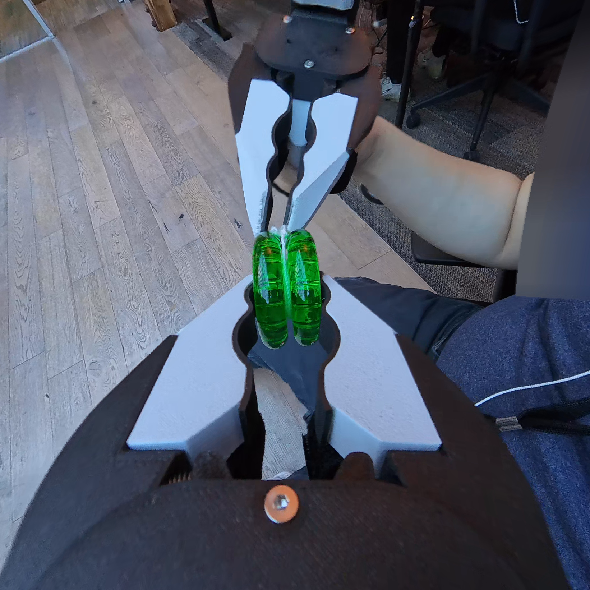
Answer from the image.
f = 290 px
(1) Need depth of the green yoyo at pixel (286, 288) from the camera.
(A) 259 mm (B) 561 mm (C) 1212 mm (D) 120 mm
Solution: D
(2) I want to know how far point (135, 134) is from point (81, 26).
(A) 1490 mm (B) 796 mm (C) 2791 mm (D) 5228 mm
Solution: C
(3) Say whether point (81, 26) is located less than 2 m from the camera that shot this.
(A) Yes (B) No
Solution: B
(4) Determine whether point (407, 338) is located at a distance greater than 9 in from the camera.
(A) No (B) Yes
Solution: A
